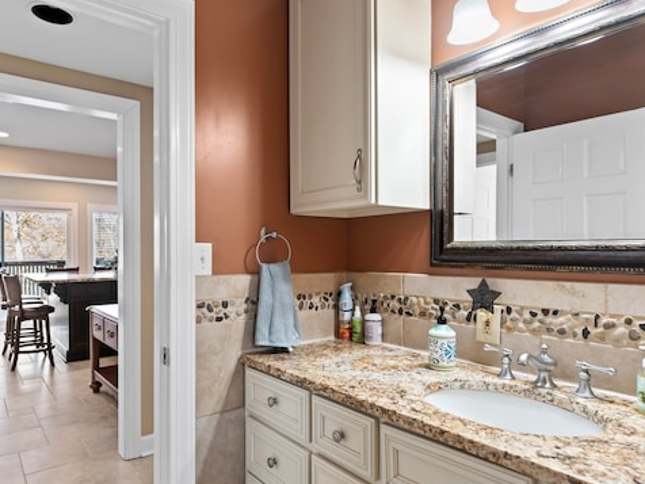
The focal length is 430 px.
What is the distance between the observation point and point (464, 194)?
1.58 metres

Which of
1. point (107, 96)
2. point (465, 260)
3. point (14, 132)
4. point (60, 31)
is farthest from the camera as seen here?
point (14, 132)

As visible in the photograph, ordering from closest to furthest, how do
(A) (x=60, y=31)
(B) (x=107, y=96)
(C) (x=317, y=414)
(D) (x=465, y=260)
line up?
1. (C) (x=317, y=414)
2. (D) (x=465, y=260)
3. (A) (x=60, y=31)
4. (B) (x=107, y=96)

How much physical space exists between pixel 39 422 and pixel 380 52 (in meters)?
3.42

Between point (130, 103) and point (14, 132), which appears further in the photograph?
point (14, 132)

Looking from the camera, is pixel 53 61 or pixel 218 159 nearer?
pixel 218 159

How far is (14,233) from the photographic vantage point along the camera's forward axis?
273 inches

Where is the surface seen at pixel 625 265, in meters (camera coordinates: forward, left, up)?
(1.20, -0.80, -0.06)

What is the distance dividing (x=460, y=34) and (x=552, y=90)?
1.17ft

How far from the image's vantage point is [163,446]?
1.49 meters

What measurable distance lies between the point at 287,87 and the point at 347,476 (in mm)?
1484

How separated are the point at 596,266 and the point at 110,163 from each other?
6.21 meters

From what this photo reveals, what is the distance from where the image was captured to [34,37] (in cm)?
212

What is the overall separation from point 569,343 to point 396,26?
117cm

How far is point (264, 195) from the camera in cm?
176

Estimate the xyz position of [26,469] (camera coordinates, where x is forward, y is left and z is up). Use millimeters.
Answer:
(2367, 1765, -1357)

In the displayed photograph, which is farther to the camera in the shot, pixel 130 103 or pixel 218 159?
pixel 130 103

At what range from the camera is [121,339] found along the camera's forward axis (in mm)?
2620

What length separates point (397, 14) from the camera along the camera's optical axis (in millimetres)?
1537

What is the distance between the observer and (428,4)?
166 centimetres

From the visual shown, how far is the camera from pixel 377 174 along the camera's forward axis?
4.86 ft

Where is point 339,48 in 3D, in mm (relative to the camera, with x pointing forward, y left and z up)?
(1583, -57, 707)

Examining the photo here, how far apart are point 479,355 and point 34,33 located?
2.54m
